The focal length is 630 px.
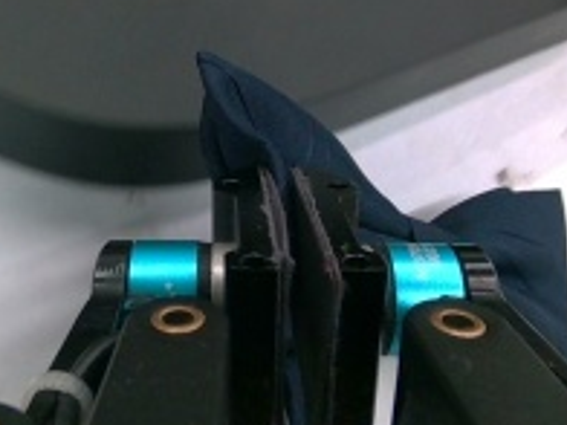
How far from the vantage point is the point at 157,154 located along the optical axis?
0.478ft

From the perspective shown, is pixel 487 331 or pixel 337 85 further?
pixel 337 85

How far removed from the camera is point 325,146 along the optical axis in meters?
0.140

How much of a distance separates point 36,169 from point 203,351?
101mm

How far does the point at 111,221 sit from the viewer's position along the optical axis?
15.2 cm

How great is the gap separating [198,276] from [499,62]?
0.561 feet

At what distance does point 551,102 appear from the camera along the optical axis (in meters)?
0.227

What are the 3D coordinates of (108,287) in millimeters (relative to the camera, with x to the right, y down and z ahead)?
(-23, 10, 81)

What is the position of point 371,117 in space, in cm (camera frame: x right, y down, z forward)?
(2.6, -2.9, 19.3)

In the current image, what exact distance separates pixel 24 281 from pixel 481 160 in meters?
0.141

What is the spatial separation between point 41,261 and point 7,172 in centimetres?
2.5

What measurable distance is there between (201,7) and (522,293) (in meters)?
0.125

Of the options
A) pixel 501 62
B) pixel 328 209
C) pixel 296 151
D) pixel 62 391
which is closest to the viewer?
pixel 62 391

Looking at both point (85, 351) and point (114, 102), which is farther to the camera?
point (114, 102)

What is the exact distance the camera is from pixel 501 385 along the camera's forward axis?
65 mm

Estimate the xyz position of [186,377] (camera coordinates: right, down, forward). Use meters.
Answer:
(-0.010, 0.016, 0.062)

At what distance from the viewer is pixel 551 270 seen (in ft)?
0.601

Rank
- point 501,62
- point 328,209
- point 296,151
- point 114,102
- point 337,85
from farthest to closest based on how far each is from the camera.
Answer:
point 501,62
point 337,85
point 114,102
point 296,151
point 328,209

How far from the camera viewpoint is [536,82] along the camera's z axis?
9.03 inches

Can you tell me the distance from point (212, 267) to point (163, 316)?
13 mm

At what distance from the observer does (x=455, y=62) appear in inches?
7.50

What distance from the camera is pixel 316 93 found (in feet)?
0.631
